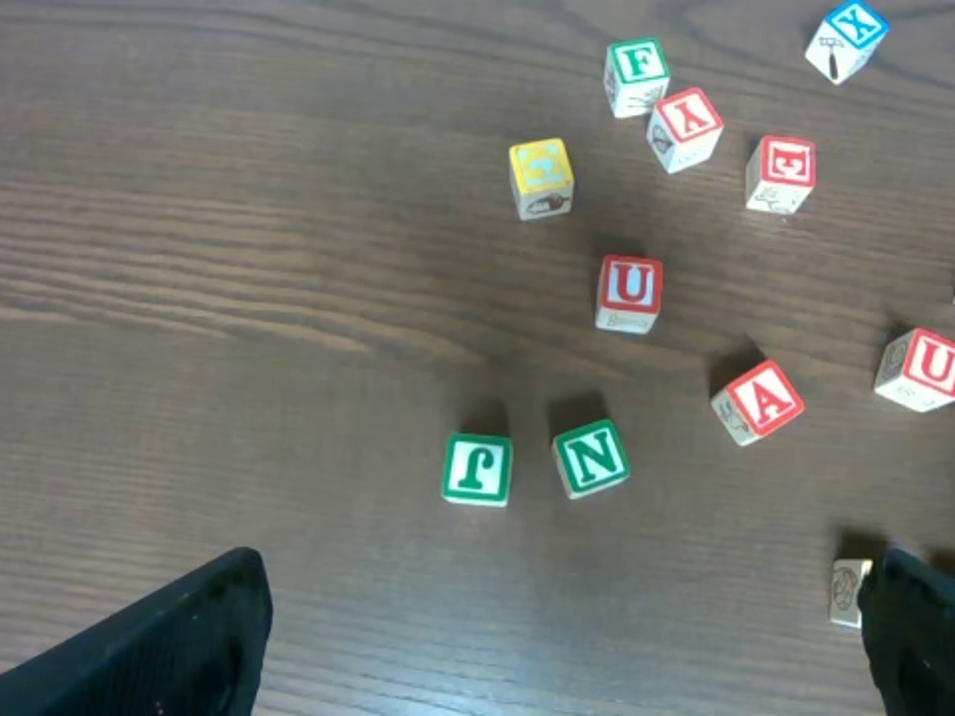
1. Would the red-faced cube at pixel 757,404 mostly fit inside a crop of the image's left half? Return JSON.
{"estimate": "no"}
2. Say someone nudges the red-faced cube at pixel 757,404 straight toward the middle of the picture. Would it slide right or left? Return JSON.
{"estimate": "left"}
